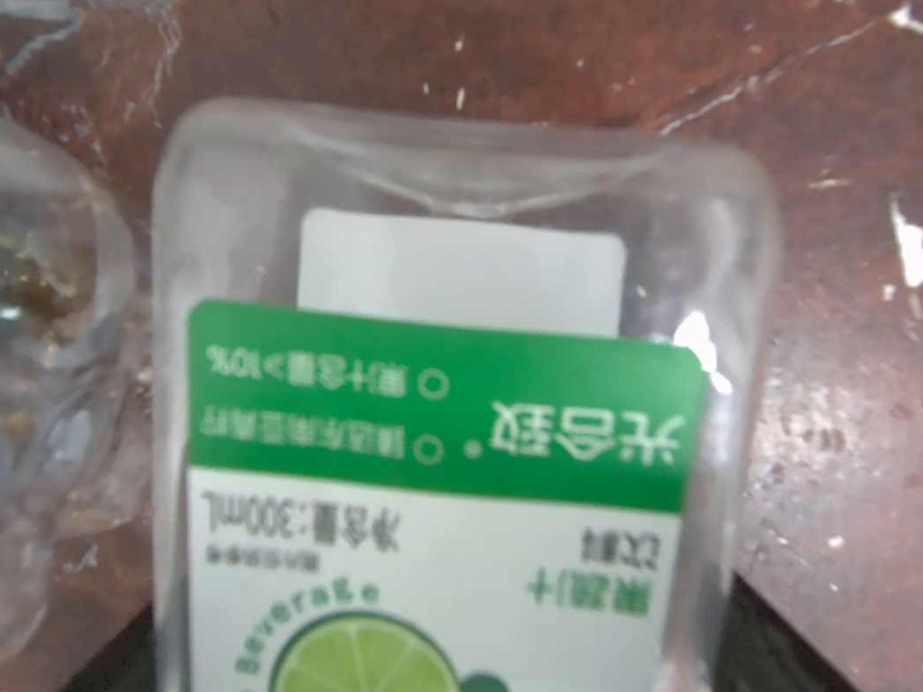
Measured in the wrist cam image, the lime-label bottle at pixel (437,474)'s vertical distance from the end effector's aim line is 44 mm up.
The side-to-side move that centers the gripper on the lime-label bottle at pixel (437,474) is 2 mm to the left.
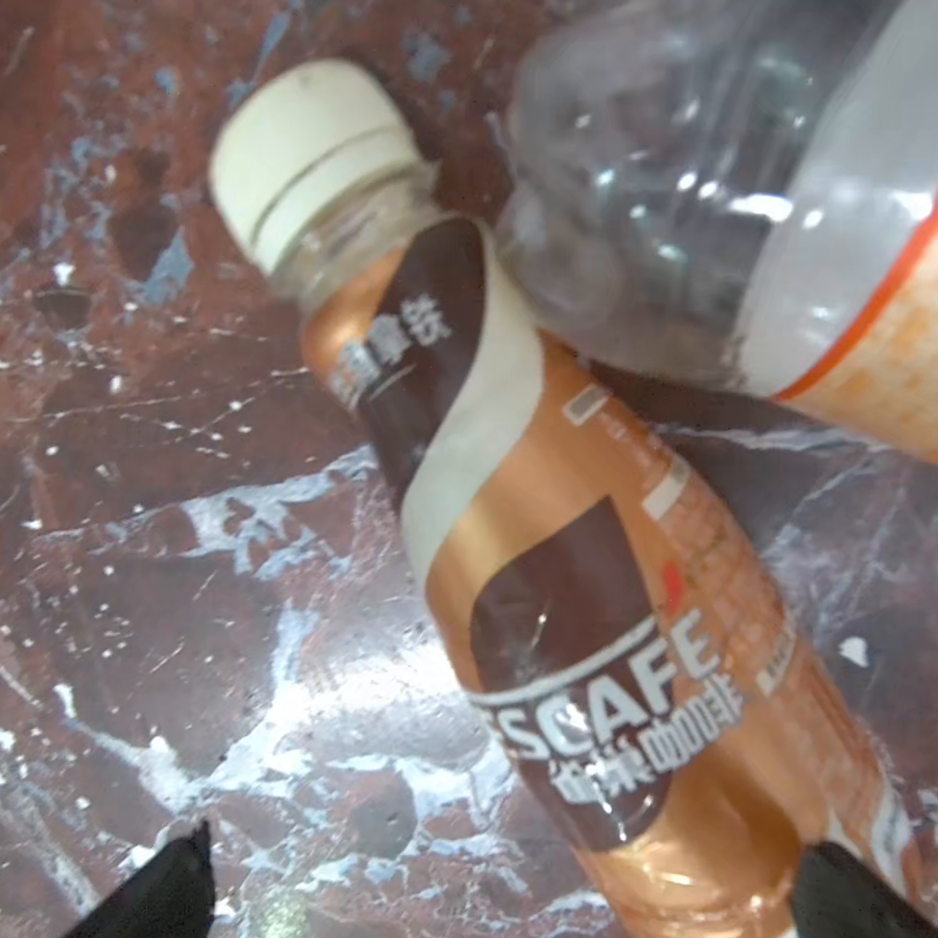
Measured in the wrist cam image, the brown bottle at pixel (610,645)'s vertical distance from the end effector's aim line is 28 mm up.
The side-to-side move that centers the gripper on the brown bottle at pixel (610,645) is 17 mm to the right.
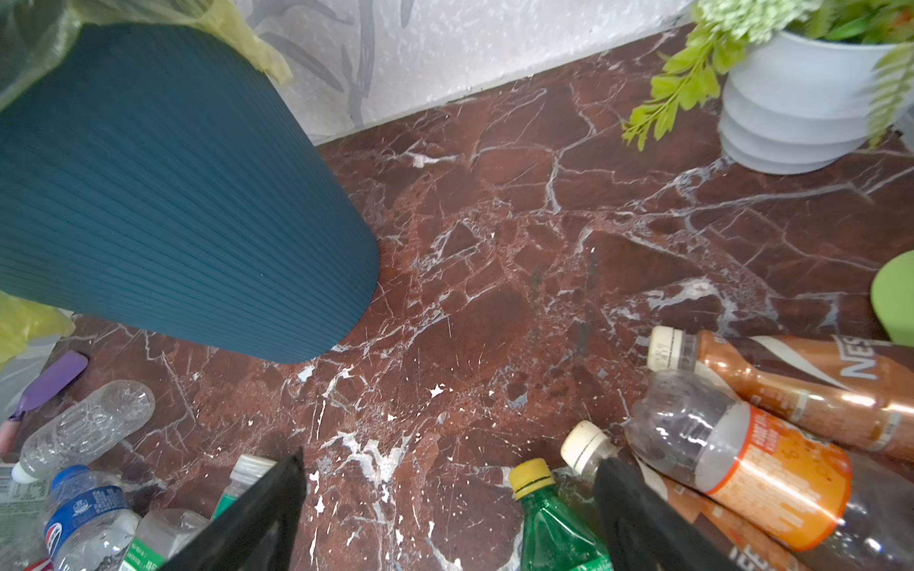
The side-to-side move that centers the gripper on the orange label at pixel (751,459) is 160 mm to the right.
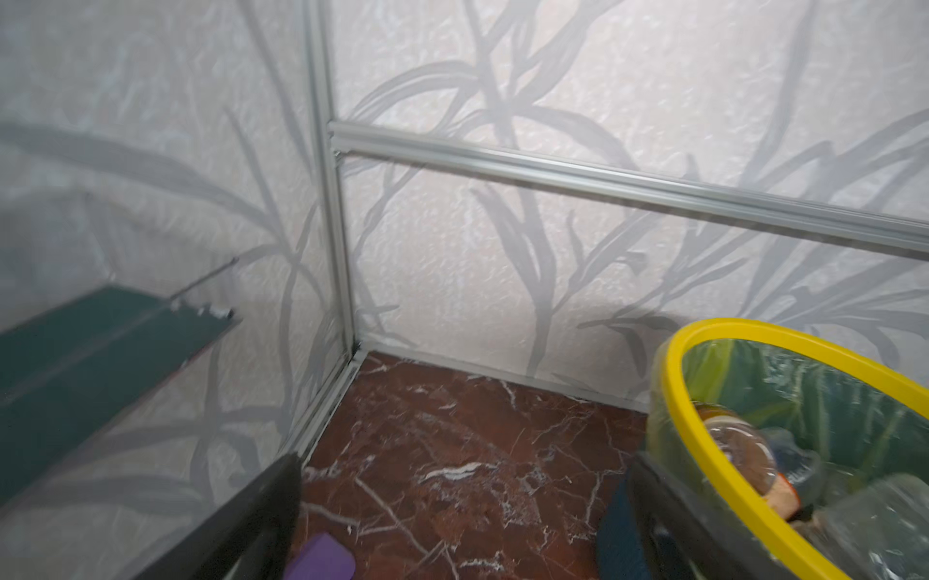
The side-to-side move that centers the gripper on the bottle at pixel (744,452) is 213 mm to the right.
